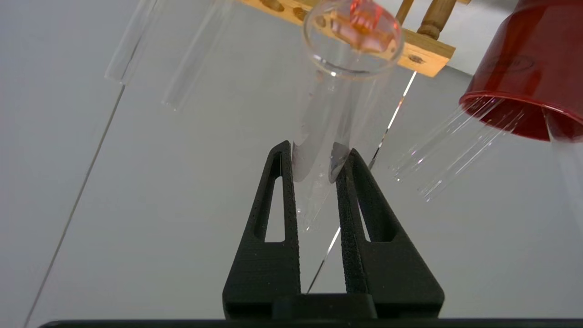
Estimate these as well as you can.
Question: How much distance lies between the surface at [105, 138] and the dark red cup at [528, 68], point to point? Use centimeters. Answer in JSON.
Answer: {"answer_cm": 54.5}

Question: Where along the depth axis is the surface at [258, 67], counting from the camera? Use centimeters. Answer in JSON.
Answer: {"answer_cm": 43.5}

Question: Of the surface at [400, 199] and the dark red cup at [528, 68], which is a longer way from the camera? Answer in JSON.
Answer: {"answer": "surface at [400, 199]"}

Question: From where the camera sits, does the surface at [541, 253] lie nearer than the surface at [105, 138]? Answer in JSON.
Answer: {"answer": true}

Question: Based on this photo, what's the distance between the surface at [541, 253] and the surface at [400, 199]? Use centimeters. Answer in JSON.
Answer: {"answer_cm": 18.8}

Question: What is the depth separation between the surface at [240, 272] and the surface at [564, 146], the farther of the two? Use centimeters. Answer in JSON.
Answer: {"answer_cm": 12.6}

